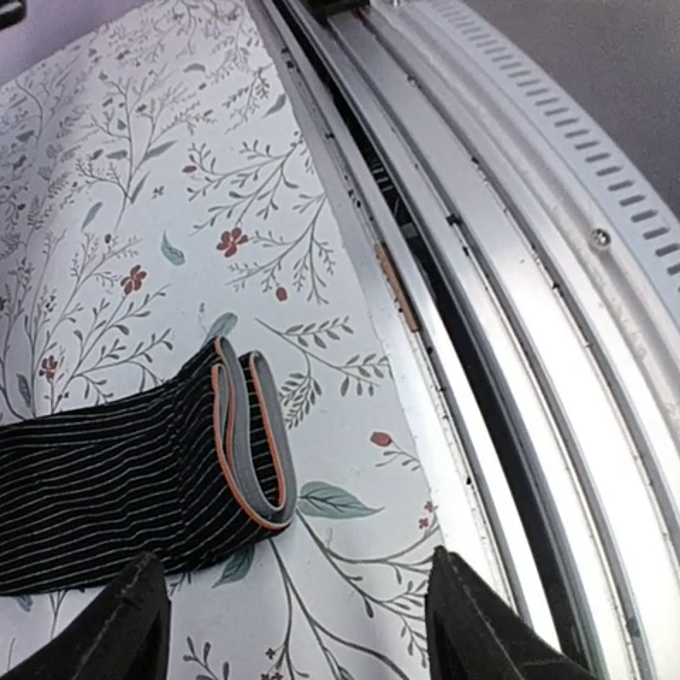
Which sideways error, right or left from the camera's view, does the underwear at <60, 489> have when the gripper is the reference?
left

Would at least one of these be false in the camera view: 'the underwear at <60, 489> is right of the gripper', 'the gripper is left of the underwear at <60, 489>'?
yes

